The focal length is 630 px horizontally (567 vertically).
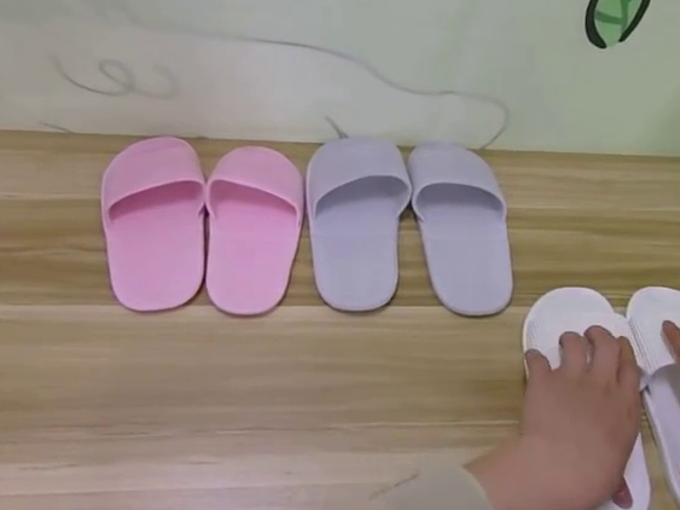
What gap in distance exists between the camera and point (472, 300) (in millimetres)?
595

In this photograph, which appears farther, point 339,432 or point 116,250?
point 116,250

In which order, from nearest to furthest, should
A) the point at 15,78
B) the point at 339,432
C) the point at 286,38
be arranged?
the point at 339,432 → the point at 286,38 → the point at 15,78

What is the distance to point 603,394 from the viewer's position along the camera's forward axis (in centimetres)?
43.7

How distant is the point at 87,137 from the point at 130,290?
24.9cm

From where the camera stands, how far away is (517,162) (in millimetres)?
719

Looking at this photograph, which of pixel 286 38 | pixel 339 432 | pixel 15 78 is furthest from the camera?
pixel 15 78

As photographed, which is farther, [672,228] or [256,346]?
[672,228]

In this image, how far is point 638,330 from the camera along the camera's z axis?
0.55 metres

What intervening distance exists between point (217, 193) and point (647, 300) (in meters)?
0.44

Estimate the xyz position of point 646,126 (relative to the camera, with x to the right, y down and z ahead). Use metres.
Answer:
(0.356, -0.164, 0.687)

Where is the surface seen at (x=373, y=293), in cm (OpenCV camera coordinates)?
(3.3, 4.0, 59.5)

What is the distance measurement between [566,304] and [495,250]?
90mm

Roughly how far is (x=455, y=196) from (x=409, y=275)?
11.1cm

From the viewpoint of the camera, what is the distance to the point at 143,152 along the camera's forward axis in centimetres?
68.0

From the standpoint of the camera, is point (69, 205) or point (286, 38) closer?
point (286, 38)

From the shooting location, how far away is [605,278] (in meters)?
0.62

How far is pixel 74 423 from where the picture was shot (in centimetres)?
52.3

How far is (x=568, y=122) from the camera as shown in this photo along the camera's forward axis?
2.260ft

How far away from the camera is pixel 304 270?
613 mm

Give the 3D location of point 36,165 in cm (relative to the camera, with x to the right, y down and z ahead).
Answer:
(-31.9, -10.7, 69.0)

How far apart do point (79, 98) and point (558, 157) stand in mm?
540

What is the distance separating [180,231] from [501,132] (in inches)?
14.89
